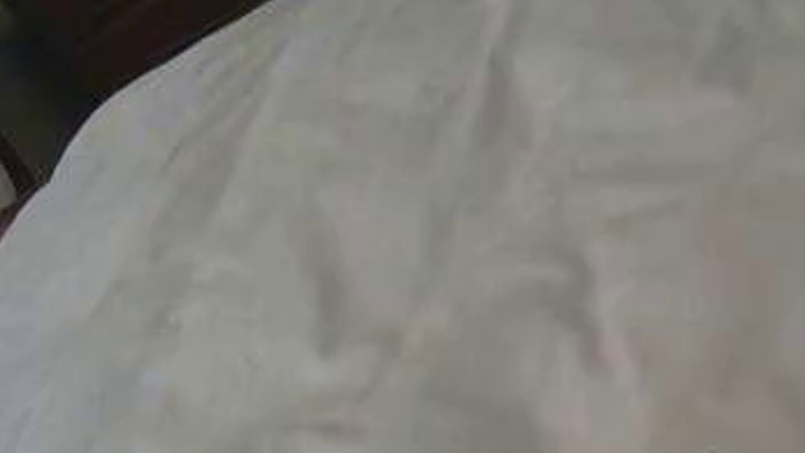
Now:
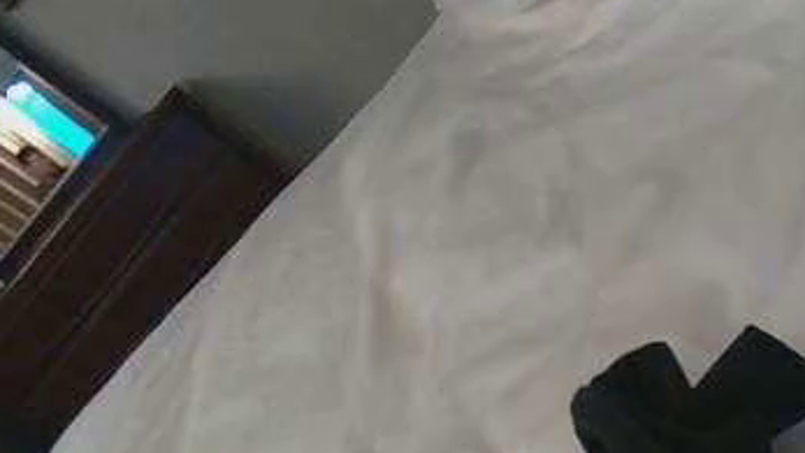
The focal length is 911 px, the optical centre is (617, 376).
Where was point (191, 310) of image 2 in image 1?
[279, 14]
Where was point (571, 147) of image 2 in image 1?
out of view
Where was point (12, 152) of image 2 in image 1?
out of view
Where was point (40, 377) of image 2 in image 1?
[98, 28]
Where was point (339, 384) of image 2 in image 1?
[433, 147]
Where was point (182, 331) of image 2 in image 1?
[265, 32]
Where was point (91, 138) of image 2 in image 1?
out of view
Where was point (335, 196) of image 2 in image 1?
out of view
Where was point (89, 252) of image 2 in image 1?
out of view
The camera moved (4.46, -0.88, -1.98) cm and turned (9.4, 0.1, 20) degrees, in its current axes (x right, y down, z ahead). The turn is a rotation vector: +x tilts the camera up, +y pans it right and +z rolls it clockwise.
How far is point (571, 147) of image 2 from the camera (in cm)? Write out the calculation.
Same point in image 1: out of view, so can't triangulate
Estimated depth ≈ 60.2 cm
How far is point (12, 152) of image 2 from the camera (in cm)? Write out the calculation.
Same point in image 1: out of view, so can't triangulate
Estimated depth ≈ 294.7 cm
